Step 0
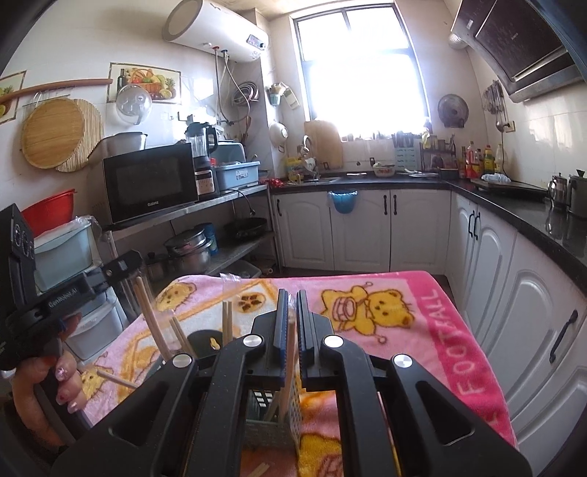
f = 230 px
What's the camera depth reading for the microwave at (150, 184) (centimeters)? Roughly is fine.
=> ~74 cm
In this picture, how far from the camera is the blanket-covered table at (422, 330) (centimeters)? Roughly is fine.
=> ~36 cm
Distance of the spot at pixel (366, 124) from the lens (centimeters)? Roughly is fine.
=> ~176 cm
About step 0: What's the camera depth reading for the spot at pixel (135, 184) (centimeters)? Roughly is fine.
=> ~69 cm
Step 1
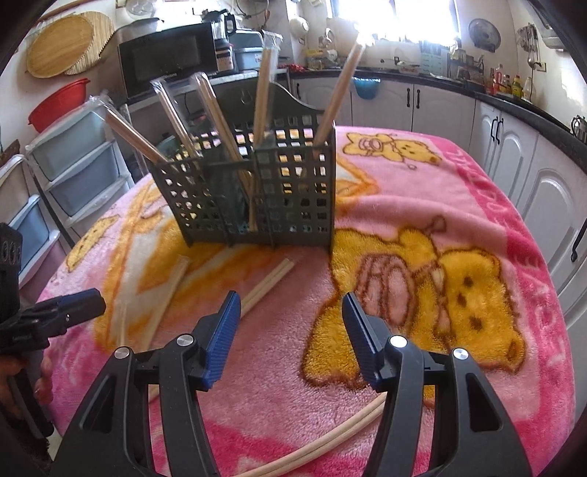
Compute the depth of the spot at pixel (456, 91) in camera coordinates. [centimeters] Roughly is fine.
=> ~83 cm
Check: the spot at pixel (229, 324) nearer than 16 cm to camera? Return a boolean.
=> True
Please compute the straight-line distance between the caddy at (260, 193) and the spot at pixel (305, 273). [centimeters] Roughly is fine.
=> ~8 cm
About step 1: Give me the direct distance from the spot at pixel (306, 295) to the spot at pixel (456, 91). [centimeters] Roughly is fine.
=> ~149 cm
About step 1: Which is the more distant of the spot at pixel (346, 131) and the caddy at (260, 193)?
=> The spot at pixel (346, 131)
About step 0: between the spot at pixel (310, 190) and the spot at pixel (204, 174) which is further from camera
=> The spot at pixel (310, 190)
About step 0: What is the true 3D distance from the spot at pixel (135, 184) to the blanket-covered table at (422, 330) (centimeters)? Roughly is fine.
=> ~100 cm
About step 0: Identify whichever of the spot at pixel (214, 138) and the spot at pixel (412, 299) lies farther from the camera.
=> The spot at pixel (214, 138)
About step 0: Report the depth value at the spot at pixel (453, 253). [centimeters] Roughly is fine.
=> ~111 cm
